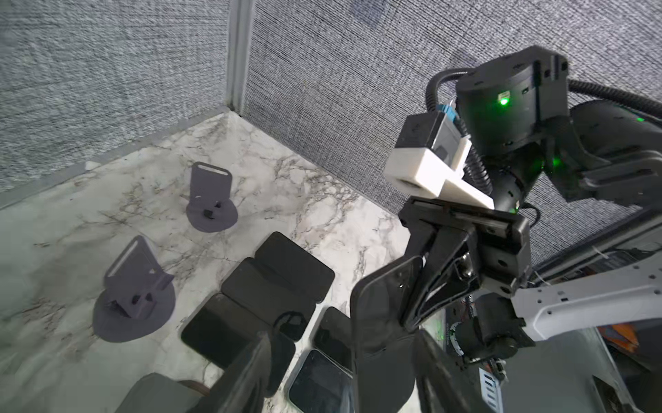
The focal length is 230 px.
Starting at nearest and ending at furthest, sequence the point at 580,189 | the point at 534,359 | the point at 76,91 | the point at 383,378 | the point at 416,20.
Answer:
the point at 383,378 < the point at 580,189 < the point at 76,91 < the point at 416,20 < the point at 534,359

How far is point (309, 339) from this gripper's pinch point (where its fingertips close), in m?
0.317

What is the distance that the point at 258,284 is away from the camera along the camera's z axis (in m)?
0.380

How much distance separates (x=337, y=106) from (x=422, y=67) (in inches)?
8.61

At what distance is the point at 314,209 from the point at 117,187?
0.355 metres

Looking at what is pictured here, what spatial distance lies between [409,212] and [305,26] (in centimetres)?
52.9

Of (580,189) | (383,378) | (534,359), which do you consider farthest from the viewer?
(534,359)

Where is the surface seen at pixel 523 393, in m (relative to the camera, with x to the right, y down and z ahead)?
(0.373, 0.346, 0.469)

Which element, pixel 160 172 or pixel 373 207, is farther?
pixel 373 207

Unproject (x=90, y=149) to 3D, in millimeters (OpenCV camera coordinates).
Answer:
(-450, -105, 416)

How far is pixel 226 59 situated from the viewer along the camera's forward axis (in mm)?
606

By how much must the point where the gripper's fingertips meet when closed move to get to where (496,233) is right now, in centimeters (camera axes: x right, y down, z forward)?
(11.8, -3.6, 8.0)

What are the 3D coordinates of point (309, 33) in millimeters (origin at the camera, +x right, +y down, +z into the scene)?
(-73, -391, 538)

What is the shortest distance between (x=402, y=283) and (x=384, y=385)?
7.2 cm

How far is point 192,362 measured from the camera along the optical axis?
0.971 feet

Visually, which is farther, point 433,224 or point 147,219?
point 147,219

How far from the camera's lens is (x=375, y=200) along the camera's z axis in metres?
0.735

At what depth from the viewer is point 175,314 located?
0.319m

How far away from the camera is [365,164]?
67.6 cm

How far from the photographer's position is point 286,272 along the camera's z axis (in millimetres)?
415

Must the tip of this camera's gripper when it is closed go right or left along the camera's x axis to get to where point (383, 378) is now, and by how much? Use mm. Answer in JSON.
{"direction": "right", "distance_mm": 32}

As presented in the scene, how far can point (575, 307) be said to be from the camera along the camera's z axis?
328 millimetres

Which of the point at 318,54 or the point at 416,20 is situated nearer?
the point at 416,20

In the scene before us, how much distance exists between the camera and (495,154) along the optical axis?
0.208 metres

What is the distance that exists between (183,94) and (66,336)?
48.1cm

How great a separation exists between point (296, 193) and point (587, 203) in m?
0.685

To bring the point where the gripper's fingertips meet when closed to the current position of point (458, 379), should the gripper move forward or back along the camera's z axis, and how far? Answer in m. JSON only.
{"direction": "back", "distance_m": 0.027}
